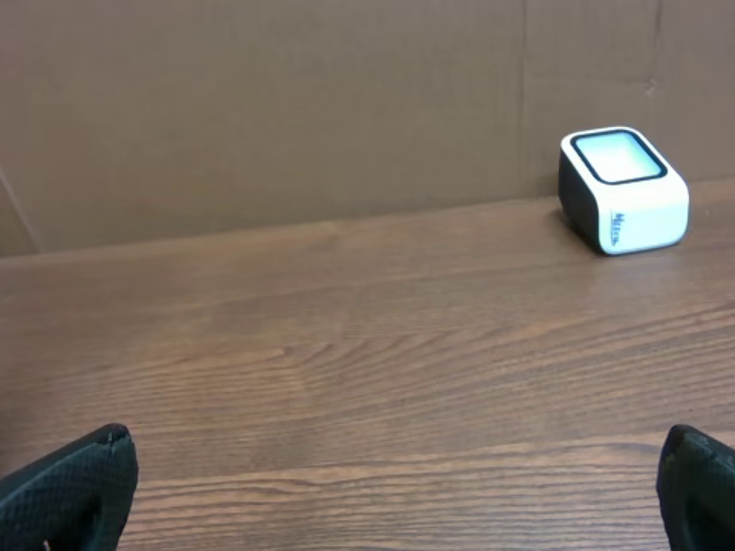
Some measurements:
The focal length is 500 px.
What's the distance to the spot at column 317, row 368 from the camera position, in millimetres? about 388 mm
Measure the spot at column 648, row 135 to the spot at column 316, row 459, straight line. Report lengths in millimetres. about 542 mm
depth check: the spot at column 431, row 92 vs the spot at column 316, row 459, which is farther the spot at column 431, row 92
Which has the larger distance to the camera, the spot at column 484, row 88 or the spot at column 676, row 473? the spot at column 484, row 88
